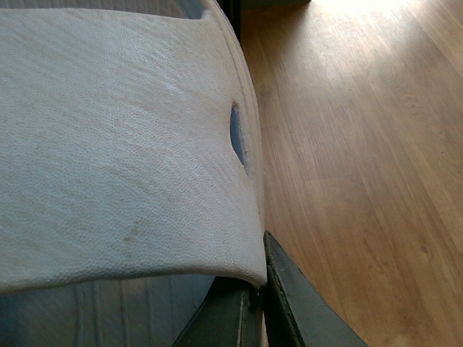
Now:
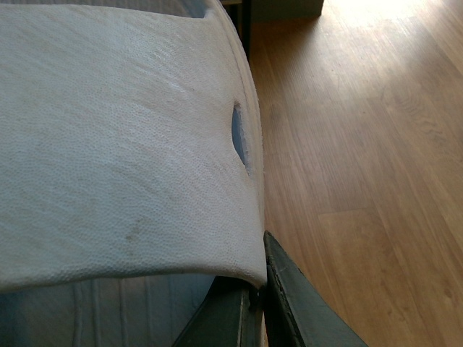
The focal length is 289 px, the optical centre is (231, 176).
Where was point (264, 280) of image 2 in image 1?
on the gripper
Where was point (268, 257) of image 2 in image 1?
on the gripper
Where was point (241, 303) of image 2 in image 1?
on the gripper
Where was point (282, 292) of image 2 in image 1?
on the gripper
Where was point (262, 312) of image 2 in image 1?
on the gripper
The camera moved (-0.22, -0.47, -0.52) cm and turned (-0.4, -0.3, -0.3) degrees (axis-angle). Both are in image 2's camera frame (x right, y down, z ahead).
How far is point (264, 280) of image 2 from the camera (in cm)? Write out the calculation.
In image 1: it moves with the camera, so can't triangulate
Depth by eye ≈ 7.5 cm
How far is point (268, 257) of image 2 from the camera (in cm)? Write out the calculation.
In image 1: it moves with the camera, so can't triangulate
Depth by eye ≈ 7.7 cm
